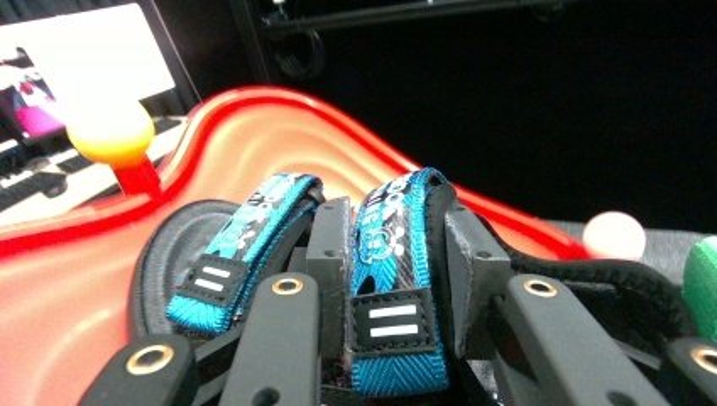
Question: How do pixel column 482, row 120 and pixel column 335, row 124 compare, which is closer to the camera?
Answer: pixel column 335, row 124

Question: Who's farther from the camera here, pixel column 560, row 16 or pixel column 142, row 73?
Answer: pixel column 142, row 73

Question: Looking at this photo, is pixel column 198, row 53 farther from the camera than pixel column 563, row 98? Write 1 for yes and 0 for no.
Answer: 1

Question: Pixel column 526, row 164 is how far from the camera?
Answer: 1.42 m

